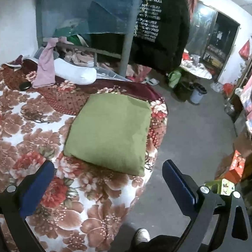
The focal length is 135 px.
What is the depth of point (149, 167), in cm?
55.2
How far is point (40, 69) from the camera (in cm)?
85.6
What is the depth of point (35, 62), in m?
0.875
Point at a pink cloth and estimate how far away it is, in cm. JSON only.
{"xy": [45, 70], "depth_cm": 85.5}
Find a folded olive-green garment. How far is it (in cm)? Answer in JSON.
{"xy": [110, 133], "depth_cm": 53.7}
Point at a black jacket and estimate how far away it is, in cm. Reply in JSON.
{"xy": [160, 24], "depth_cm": 56.4}
